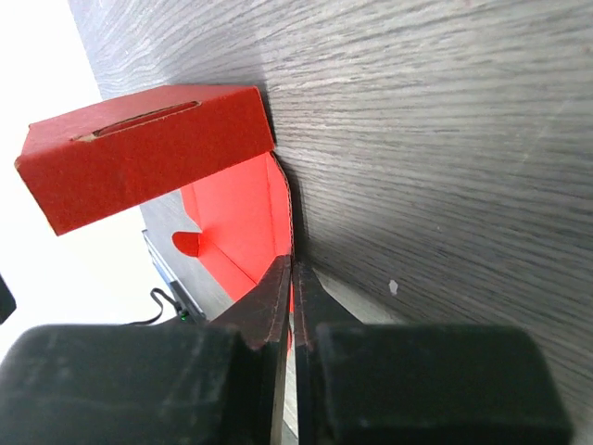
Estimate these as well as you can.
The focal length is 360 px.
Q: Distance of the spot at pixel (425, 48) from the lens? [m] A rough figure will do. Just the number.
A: 0.08
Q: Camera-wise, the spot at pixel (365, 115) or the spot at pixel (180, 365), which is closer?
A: spot at pixel (180, 365)
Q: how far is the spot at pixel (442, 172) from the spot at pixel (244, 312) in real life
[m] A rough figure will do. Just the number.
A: 0.06
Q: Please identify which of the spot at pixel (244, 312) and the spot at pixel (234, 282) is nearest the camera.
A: spot at pixel (244, 312)
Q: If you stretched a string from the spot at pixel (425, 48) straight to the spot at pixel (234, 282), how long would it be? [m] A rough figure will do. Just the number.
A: 0.18
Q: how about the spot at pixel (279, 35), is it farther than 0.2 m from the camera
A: No
